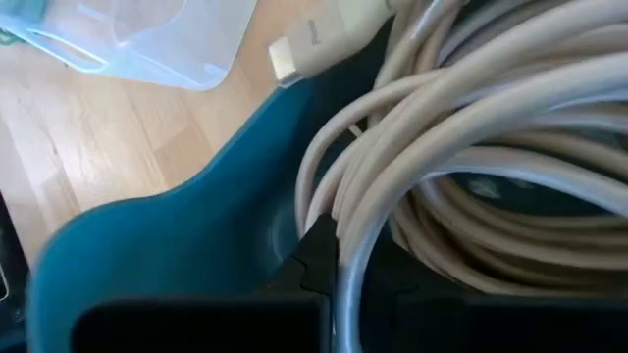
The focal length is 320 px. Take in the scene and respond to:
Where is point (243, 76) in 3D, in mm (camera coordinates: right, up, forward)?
(-46, 66, 214)

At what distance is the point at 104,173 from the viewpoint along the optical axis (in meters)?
0.261

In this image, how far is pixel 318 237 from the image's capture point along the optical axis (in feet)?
0.282

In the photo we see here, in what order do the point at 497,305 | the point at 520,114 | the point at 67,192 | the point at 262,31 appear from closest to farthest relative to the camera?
the point at 497,305 → the point at 520,114 → the point at 262,31 → the point at 67,192

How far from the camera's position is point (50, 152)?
0.932 ft

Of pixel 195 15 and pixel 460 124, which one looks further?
pixel 195 15

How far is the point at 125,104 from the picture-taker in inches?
9.87

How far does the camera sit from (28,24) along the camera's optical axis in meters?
0.284

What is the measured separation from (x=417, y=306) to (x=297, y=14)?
0.631 feet

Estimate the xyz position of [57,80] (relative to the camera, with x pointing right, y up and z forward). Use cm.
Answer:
(-22.4, 8.3, 27.7)

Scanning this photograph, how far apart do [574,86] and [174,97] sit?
23.3 cm

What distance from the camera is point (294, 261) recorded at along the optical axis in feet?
0.236

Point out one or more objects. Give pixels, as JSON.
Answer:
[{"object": "white cable", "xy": [471, 127]}, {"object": "blue bin", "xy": [197, 216]}]

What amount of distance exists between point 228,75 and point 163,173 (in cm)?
8.8

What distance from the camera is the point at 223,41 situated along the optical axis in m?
0.218

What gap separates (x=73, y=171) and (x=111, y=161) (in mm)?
47

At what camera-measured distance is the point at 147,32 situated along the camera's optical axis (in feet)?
0.789

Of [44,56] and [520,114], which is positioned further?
[44,56]
